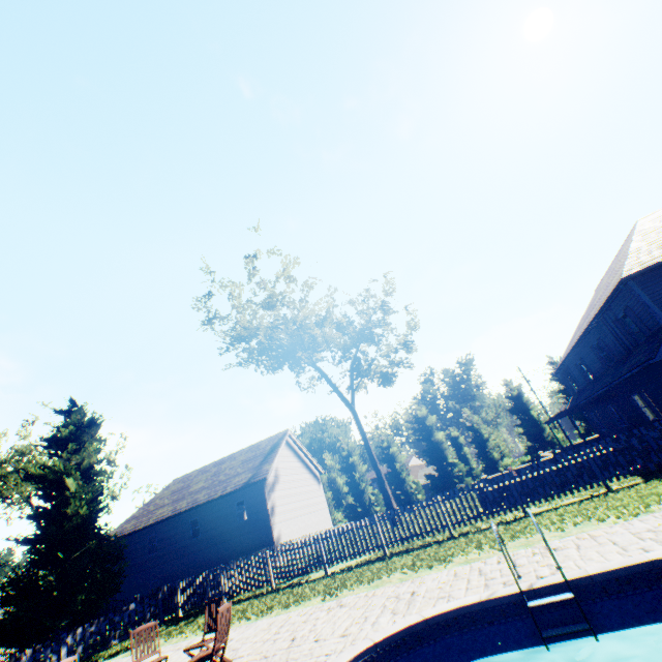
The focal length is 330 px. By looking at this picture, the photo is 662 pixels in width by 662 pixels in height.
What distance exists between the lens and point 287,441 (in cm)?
3306

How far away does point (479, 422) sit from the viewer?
3912 centimetres

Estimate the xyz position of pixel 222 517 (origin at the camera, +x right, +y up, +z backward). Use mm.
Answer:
(-8996, -15538, -27547)

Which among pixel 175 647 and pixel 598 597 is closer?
pixel 598 597

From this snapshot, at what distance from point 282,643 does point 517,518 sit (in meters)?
8.49

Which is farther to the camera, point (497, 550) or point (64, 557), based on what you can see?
point (64, 557)

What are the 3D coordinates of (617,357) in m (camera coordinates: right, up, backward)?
(16.67, -1.54, -19.30)

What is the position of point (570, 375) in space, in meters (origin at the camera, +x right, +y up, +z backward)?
(20.58, -3.87, -28.45)

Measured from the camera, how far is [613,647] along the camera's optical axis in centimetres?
470

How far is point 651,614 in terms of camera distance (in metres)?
4.65

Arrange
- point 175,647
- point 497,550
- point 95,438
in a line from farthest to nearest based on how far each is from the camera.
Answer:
point 95,438, point 175,647, point 497,550

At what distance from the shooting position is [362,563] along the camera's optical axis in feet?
40.9

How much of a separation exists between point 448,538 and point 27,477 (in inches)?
817

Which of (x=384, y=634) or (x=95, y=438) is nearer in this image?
(x=384, y=634)

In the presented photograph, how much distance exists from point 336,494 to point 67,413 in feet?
175

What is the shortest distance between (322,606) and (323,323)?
2052 centimetres

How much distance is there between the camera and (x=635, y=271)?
1473 centimetres

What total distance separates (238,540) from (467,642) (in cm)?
2583

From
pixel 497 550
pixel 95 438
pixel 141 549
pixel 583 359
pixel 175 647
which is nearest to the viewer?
pixel 497 550

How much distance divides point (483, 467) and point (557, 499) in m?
28.3

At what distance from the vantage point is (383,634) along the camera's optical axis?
5398 millimetres

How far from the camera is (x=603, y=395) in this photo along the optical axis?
2219 cm

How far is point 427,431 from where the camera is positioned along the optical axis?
40.8 meters
